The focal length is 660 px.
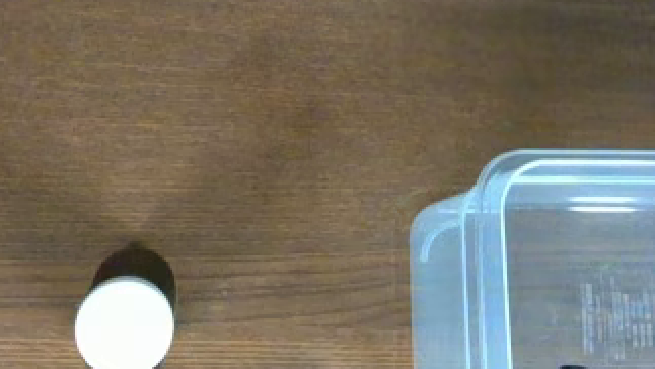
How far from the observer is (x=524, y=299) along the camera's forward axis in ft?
1.149

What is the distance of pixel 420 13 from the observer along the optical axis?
1.185ft

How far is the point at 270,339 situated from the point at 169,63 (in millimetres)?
144

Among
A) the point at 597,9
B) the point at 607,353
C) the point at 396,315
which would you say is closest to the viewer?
the point at 396,315

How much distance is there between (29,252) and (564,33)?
11.97 inches

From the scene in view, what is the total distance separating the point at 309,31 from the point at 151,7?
8.2cm

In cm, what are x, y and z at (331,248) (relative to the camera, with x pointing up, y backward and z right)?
(-3.1, -32.9, 0.1)

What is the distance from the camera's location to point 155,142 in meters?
0.315

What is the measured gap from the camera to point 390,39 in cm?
35.4

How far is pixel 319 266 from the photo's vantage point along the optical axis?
32.6cm

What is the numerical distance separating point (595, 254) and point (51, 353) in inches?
10.90

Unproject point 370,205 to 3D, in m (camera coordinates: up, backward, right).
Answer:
(-0.011, -0.338, 0.020)

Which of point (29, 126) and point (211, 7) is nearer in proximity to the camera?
point (29, 126)

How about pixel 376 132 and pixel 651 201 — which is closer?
pixel 376 132

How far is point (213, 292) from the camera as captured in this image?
311mm

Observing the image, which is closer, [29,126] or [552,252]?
[29,126]

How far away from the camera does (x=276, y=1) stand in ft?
1.122

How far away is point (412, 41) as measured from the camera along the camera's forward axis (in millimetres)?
357

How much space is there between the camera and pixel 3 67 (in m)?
0.301

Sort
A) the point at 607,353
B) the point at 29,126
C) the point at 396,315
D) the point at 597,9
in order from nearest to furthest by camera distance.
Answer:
the point at 29,126
the point at 396,315
the point at 607,353
the point at 597,9

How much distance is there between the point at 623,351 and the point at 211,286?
21.3 centimetres

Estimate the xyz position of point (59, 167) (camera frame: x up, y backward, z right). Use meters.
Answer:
(0.008, -0.301, -0.128)

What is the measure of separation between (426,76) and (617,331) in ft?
0.534
